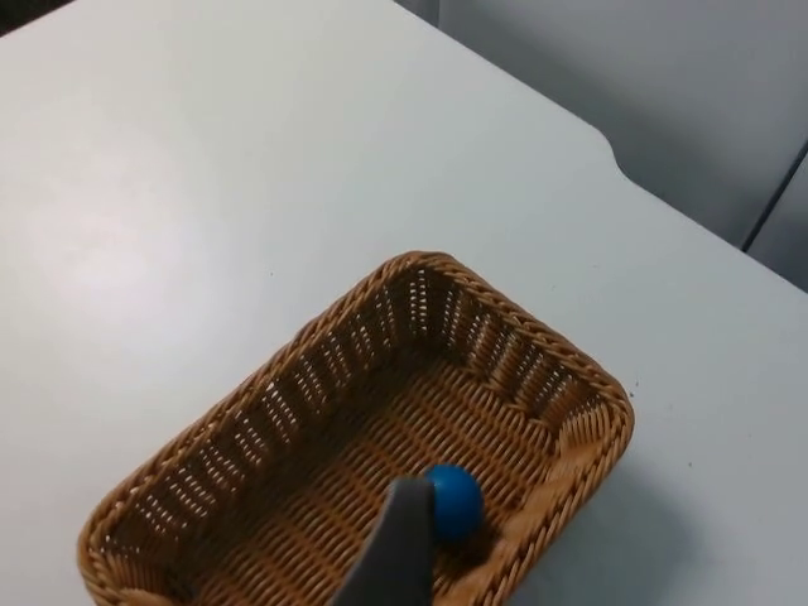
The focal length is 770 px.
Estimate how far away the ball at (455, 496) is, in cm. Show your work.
Real size ≈ 4.4 cm
Opposite edges: (450, 465), (463, 539)
Apparent size = √((463 − 450)² + (539 − 465)²) = 75 px
Depth = focal length × real size / apparent size = 770 × 4.4 / 75 = 45.2 cm
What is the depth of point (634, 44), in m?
0.654
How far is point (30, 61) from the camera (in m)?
0.733
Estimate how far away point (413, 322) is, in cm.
54.7
